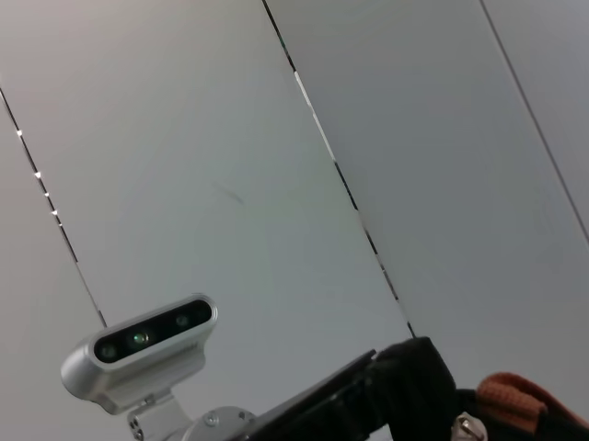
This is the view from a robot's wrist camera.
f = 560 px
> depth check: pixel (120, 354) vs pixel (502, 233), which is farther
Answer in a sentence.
In terms of distance to the camera, between pixel (120, 354) and pixel (502, 233) the larger belongs to pixel (502, 233).
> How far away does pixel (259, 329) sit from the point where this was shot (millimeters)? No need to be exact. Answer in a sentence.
The z-distance from the camera to pixel (259, 329) is 804 mm.
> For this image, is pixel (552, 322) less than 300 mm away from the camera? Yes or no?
No.
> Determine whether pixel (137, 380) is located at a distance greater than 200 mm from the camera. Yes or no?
Yes.
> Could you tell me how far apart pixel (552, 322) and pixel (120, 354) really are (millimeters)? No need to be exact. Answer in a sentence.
The direct distance between pixel (552, 322) and pixel (120, 354) works out to 437 mm.
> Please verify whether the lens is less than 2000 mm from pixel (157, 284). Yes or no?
Yes.
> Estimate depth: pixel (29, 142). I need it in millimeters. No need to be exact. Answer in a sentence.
The distance from the camera to pixel (29, 142) is 756 mm.
